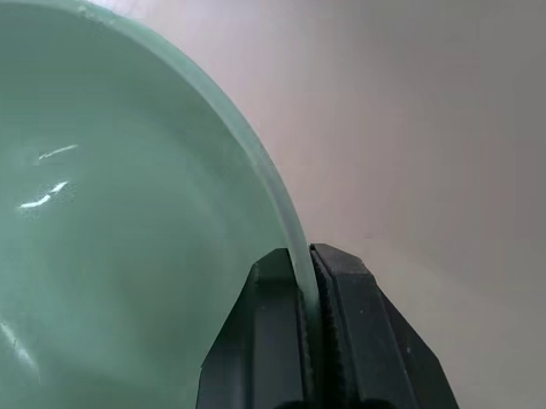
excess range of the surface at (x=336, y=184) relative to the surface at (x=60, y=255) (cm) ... 2.7
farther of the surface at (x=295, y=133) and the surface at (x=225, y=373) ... surface at (x=295, y=133)
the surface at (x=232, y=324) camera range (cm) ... 6.9
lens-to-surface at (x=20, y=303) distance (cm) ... 12.8
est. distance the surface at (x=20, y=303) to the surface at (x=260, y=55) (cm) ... 12.3
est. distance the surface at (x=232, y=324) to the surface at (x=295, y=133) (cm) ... 10.5
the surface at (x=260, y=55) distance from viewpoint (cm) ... 18.0
